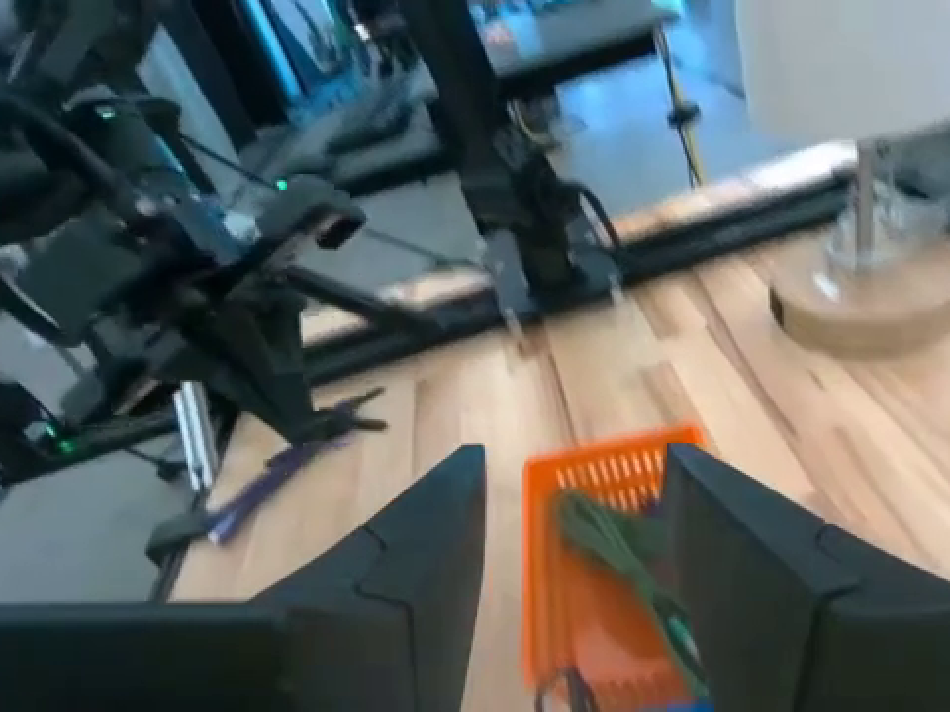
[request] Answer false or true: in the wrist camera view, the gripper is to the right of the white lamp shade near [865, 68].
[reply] False.
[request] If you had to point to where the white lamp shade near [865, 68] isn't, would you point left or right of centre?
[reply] Left.
